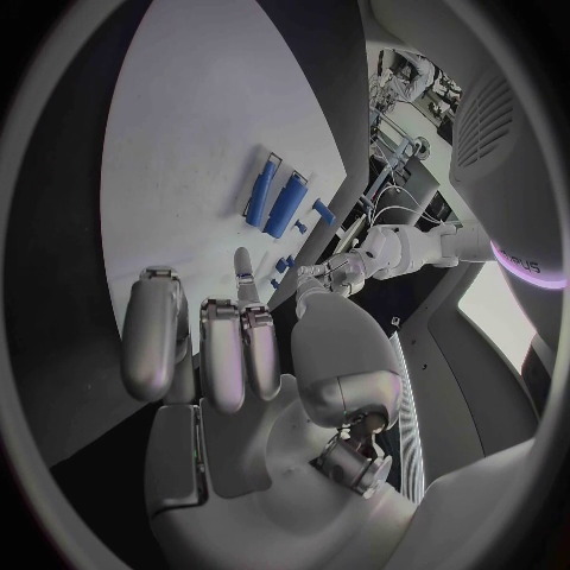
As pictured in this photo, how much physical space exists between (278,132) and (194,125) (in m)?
0.081

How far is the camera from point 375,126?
3.374ft

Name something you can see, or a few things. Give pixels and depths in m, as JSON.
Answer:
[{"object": "blue blocks", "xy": [277, 203], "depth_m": 0.165}]

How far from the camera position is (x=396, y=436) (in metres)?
1.106

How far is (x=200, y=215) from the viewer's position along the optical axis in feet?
0.393

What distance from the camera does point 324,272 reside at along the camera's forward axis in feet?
1.221

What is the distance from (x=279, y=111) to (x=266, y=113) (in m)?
0.015

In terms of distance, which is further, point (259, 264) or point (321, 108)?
point (259, 264)

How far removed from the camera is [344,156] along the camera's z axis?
0.256 m

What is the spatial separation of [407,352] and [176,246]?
3177mm

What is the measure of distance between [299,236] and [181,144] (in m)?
0.277

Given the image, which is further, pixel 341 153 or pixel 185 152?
pixel 341 153

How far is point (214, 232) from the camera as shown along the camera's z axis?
0.146m

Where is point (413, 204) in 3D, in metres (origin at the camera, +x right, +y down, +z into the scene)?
(1.152, -0.555, 1.040)

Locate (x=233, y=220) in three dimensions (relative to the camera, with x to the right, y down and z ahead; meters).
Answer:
(-0.050, -0.054, 0.157)

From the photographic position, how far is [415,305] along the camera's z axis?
2.613 metres

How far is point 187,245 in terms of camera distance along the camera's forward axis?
0.126 m

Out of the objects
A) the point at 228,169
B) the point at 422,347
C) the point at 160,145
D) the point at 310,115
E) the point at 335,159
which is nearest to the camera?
the point at 160,145
